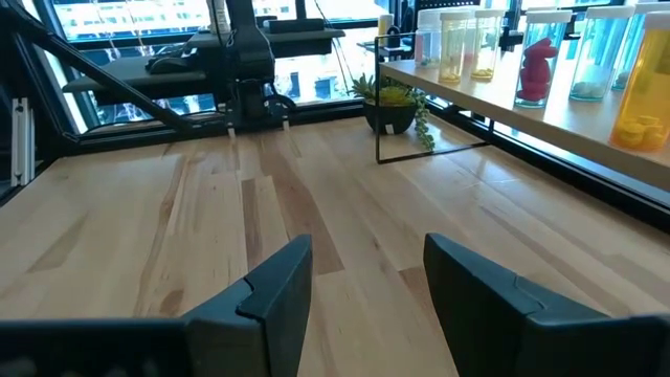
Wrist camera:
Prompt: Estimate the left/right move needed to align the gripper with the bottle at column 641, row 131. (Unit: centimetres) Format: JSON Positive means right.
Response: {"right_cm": 13.9}

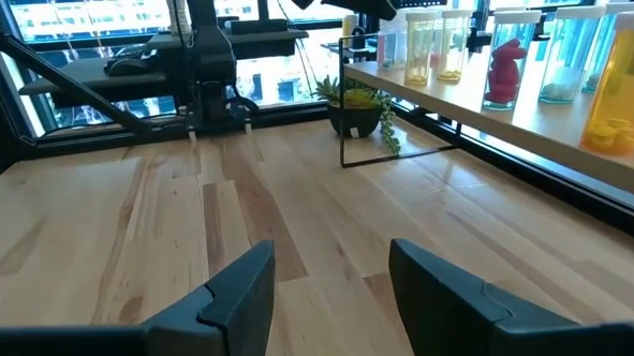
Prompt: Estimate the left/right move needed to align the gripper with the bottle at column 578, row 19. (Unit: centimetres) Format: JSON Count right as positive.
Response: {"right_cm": 16.7}

